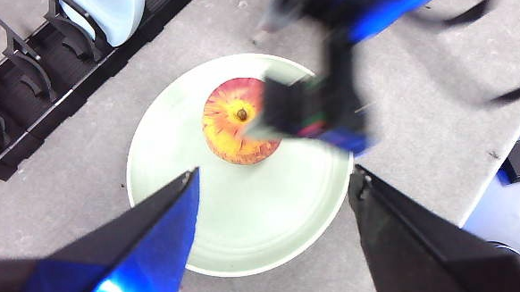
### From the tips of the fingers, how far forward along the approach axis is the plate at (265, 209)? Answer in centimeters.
Estimated 17.4 cm.

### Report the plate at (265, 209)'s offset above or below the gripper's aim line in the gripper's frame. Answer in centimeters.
Move the gripper 13.7 cm down.

